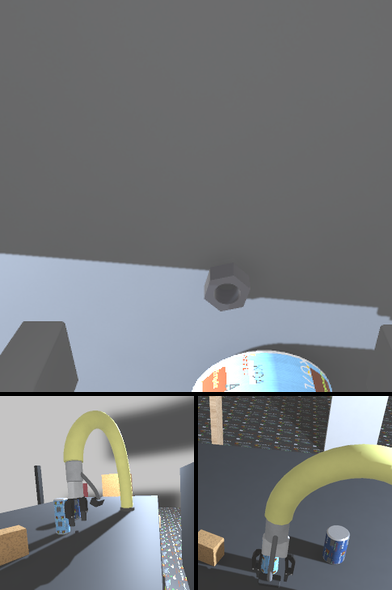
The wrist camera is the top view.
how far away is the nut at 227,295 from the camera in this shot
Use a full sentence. The distance from the camera to the nut at 227,295 is 13.3 cm.
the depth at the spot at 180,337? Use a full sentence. From the viewpoint of this photo, the spot at 180,337 is 14.6 cm away.
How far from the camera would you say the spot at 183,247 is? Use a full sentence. Looking through the camera, the spot at 183,247 is about 12.9 cm away.
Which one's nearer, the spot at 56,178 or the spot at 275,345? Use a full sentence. Between the spot at 56,178 and the spot at 275,345, the one closer to the camera is the spot at 56,178.
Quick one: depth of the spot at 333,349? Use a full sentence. The distance between the lens and the spot at 333,349 is 14.7 cm.
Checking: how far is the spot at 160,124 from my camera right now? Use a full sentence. As far as I can tell, the spot at 160,124 is 11.1 cm from the camera.
